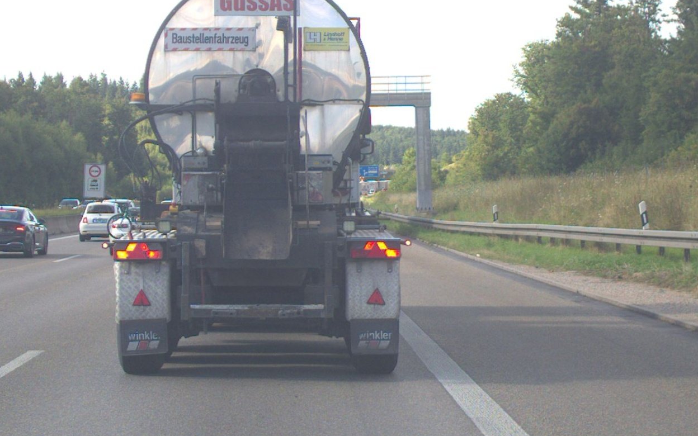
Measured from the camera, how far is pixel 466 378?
16470 mm

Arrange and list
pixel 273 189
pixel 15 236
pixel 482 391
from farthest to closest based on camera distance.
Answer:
pixel 15 236
pixel 273 189
pixel 482 391

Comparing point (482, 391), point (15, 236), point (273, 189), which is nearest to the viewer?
point (482, 391)

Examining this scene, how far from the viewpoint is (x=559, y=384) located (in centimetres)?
1591

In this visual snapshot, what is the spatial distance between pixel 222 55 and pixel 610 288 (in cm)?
1713

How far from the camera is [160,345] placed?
15.9 meters

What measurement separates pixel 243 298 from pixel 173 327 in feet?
10.4

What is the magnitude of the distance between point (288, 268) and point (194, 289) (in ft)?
2.69

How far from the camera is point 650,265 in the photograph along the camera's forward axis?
123 ft

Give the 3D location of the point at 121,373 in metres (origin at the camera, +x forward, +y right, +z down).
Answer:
(16.85, -2.01, 1.36)

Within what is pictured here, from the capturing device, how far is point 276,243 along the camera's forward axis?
15.9 meters

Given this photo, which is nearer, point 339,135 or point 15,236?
point 339,135

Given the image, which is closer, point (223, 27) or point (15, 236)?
point (223, 27)

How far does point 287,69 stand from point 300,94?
0.81ft

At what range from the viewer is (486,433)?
40.8ft

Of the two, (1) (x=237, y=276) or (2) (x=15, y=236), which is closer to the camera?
(1) (x=237, y=276)

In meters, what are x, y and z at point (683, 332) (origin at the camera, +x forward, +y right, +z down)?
(23.04, 4.00, 1.36)

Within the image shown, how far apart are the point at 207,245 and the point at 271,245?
21.1 inches

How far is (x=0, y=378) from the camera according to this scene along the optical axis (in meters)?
16.1

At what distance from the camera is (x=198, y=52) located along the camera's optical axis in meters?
16.5

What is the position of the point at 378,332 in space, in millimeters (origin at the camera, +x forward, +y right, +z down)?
(15974, 249, 953)

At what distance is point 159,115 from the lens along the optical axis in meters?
16.2

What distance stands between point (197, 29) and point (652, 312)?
11.8 metres
